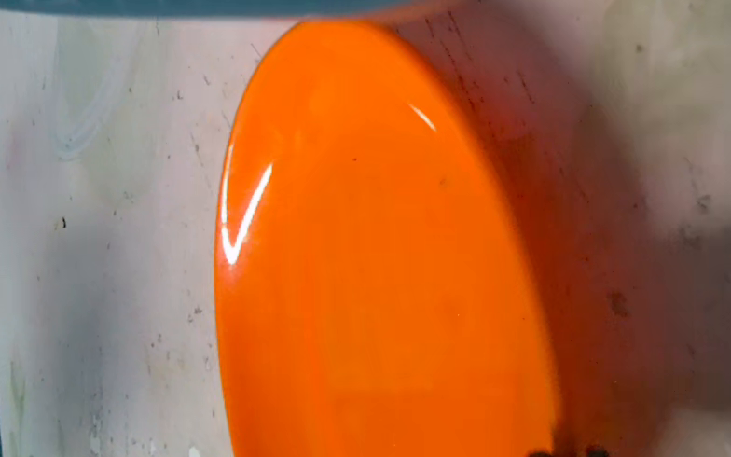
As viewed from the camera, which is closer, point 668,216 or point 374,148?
point 668,216

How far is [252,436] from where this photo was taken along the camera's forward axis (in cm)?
20.4

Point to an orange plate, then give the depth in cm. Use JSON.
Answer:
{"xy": [377, 331], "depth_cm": 16.5}

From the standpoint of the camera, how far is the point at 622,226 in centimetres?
10.8

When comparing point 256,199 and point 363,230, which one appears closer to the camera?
point 363,230

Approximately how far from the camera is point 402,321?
0.156 meters

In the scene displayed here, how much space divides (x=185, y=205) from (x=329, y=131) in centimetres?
14.3

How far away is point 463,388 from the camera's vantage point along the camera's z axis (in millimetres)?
140

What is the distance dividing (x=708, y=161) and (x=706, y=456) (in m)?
0.047

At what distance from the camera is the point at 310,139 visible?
0.171 meters

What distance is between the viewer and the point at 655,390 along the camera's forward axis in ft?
0.351

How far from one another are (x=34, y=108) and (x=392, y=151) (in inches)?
17.33

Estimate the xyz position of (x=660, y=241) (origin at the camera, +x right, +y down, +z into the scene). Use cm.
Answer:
(5.0, 0.3, 10.2)

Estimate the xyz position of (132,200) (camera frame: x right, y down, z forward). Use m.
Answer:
(-0.104, -0.016, 0.350)

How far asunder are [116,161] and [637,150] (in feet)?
1.025

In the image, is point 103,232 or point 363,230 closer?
point 363,230

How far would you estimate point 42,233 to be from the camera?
52.3cm

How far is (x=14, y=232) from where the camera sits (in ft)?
2.015
